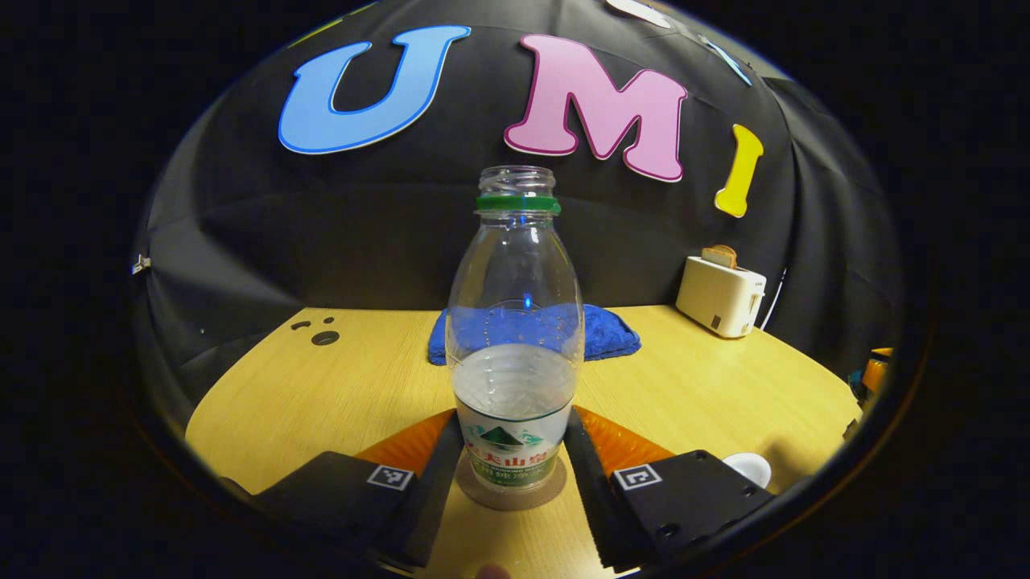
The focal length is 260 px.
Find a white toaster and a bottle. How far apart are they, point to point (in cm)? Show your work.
White toaster: pixel (720, 290), depth ~ 45.9 cm
Bottle: pixel (517, 300), depth ~ 9.0 cm
Gap across the image ~ 45.3 cm
Depth gap = 45.9 - 9.0 = 36.9 cm
Distance = sqrt(gap across the image**2 + depth gap**2) = sqrt(45.3**2 + 36.9**2) = 58.4 cm
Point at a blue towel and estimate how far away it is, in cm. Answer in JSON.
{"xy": [613, 340], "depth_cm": 38.1}
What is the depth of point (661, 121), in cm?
35.0
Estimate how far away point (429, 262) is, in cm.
43.7
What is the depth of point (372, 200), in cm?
35.9
